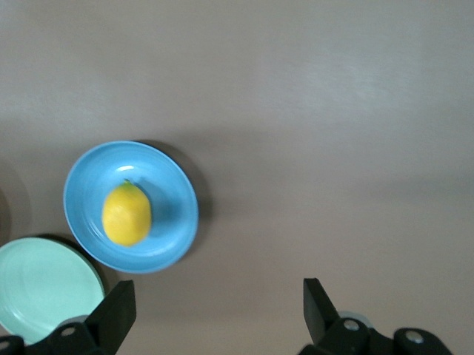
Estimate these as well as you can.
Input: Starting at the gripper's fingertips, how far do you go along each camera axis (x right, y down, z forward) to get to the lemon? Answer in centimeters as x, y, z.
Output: -13.4, -2.0, 21.0
